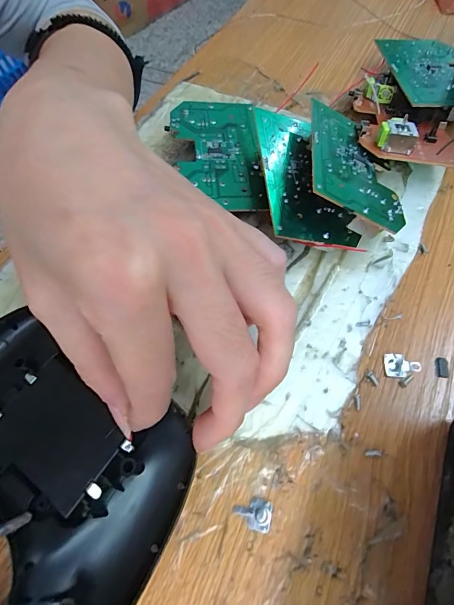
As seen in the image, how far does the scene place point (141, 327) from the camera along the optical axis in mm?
110

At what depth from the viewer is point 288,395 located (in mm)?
171

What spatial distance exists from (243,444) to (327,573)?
0.05 meters

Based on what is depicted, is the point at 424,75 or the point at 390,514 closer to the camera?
the point at 390,514

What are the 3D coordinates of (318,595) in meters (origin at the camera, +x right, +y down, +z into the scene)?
(0.034, 0.100, 0.147)

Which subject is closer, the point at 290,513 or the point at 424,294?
the point at 290,513

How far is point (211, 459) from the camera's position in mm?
168

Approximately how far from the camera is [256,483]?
16.3 cm

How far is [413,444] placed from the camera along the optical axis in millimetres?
159

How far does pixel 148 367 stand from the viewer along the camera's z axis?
4.68 inches

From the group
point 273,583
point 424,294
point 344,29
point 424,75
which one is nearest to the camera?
point 273,583

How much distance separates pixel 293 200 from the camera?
0.18 m

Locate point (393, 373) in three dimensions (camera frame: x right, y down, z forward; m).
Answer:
(0.077, 0.031, 0.169)

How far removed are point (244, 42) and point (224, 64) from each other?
0.109ft

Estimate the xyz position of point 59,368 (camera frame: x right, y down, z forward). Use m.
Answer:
(-0.072, 0.026, 0.179)

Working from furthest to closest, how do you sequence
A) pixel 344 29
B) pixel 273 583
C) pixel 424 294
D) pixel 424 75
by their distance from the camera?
pixel 344 29, pixel 424 75, pixel 424 294, pixel 273 583

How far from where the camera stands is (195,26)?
4.885 ft

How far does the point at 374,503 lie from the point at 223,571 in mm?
61

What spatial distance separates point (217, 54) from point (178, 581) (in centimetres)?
32.4

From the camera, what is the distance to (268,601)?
0.15 metres

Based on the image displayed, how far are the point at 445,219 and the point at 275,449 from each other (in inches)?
5.98

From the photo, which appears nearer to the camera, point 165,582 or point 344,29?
point 165,582

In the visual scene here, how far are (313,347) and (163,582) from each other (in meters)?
0.10
